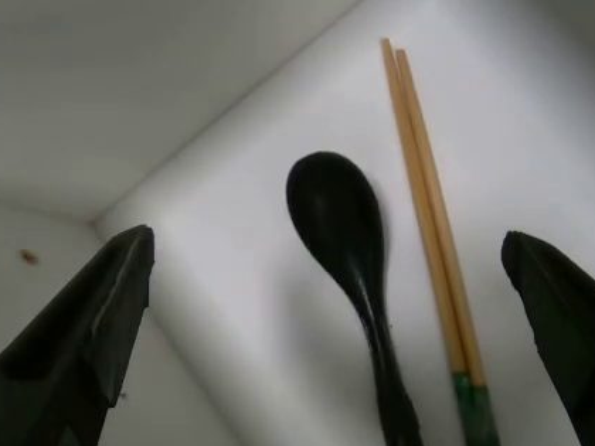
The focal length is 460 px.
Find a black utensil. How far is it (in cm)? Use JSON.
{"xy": [332, 200], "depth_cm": 20.7}
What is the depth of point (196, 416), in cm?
21.1
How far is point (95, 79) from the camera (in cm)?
16.6
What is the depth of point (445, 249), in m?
0.211
